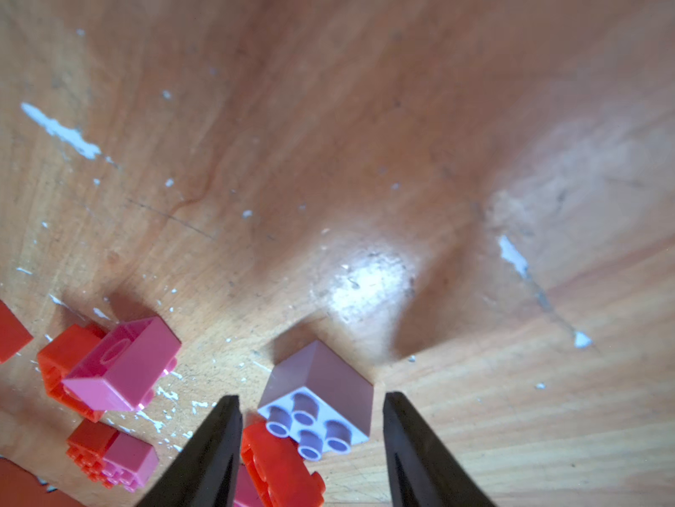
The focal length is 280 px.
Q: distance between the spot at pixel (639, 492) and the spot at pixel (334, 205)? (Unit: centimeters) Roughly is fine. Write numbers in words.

Fifteen centimetres.

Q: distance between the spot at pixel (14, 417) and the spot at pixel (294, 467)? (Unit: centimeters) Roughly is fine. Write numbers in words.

Thirty-nine centimetres.

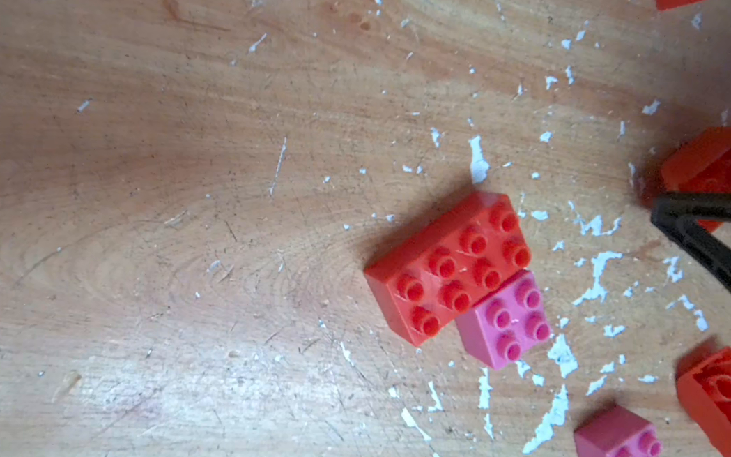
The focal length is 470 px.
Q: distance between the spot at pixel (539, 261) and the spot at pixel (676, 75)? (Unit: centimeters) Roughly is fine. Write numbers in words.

Eleven centimetres.

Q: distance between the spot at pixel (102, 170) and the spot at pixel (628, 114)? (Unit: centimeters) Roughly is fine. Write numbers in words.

Twenty-four centimetres.

